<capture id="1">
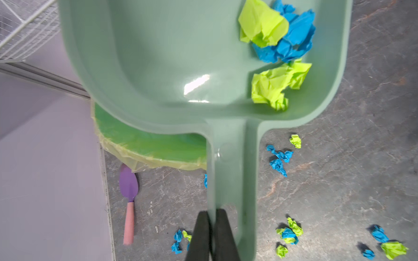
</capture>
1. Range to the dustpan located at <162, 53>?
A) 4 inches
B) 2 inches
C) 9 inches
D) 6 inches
A)
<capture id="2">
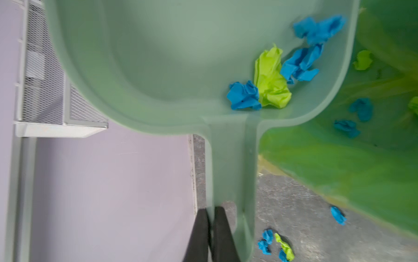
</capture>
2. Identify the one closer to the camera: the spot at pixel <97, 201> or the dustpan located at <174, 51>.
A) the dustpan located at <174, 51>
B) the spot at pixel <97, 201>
A)
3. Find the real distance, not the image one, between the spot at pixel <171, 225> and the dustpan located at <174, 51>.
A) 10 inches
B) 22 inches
B)
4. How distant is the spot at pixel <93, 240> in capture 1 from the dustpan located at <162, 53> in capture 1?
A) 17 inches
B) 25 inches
B)
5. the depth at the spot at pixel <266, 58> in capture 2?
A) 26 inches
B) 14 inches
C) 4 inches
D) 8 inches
C)
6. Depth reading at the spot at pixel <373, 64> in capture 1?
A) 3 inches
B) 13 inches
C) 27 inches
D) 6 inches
B)
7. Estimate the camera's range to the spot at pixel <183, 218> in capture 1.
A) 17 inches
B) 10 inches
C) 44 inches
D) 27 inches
A)
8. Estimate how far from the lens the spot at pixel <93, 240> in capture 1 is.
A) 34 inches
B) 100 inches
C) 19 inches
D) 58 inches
C)
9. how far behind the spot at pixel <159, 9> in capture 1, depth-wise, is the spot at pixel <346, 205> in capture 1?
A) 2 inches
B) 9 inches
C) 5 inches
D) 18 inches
B)
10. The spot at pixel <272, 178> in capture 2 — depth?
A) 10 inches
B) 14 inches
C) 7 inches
B)
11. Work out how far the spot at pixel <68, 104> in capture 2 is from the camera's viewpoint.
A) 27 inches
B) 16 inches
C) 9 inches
C)
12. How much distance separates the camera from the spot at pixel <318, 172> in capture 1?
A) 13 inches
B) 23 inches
A)
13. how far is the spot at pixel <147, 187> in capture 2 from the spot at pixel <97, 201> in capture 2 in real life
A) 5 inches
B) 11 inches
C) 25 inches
A)
